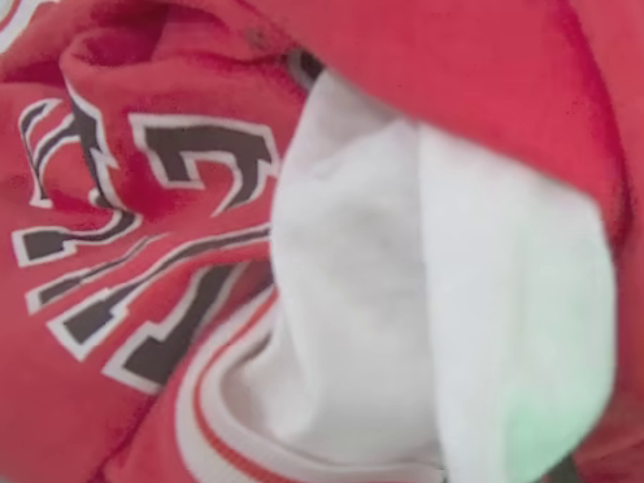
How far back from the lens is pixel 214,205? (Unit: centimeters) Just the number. 16.0
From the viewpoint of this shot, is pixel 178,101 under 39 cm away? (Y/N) Y
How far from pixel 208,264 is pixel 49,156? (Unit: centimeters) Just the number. 6.1
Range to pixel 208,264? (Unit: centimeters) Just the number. 14.6
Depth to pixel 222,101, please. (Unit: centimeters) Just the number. 15.2
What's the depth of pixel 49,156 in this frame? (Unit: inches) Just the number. 7.2
